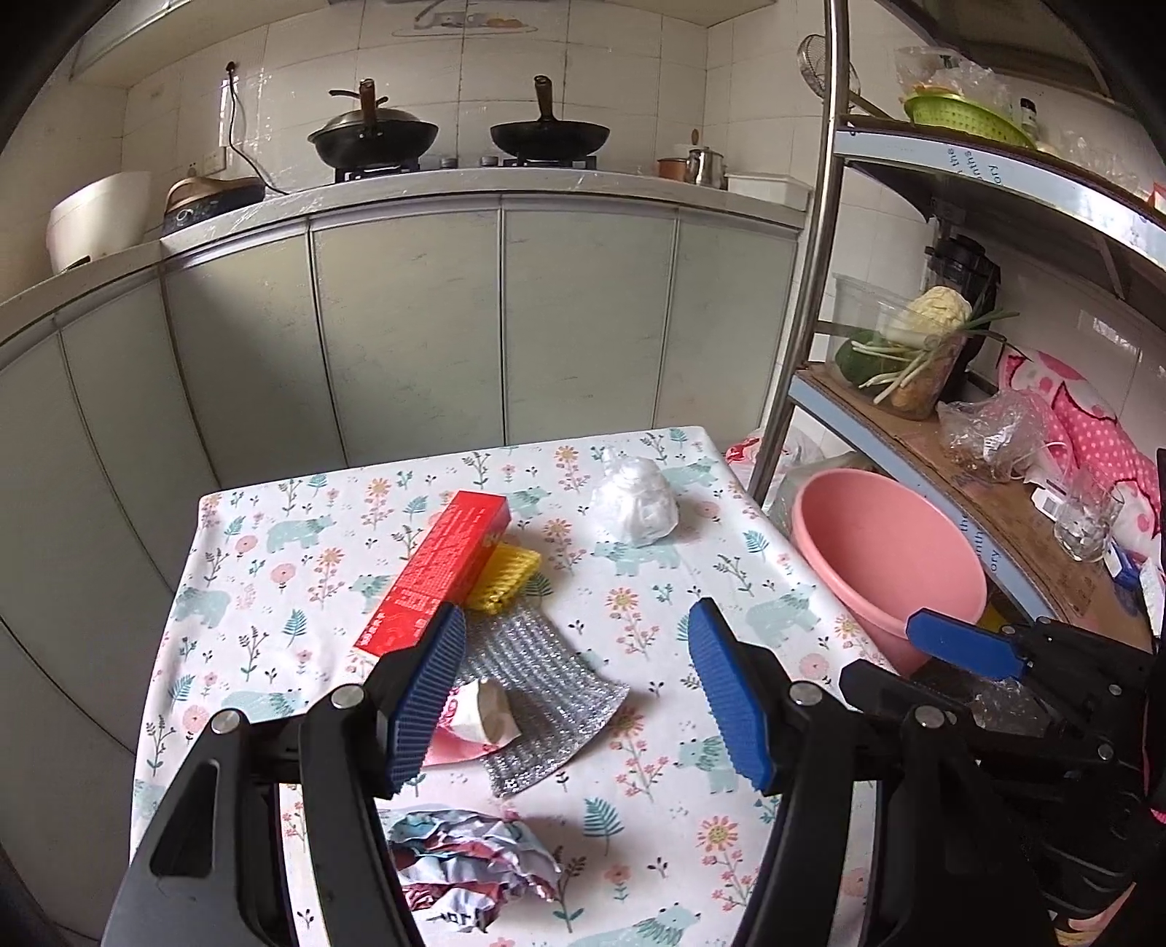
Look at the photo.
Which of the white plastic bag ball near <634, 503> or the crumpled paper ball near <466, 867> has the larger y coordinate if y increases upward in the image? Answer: the white plastic bag ball
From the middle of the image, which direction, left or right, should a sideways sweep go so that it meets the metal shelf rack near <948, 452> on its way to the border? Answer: right
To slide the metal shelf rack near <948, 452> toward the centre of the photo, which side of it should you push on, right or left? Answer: right
